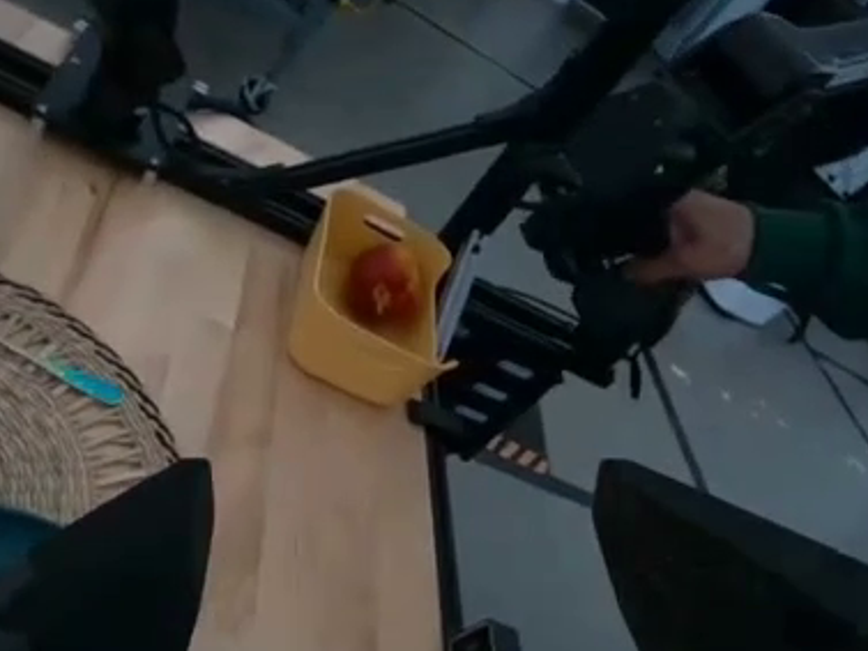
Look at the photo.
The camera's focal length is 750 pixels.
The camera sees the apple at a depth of 723 mm.
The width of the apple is 72 mm.
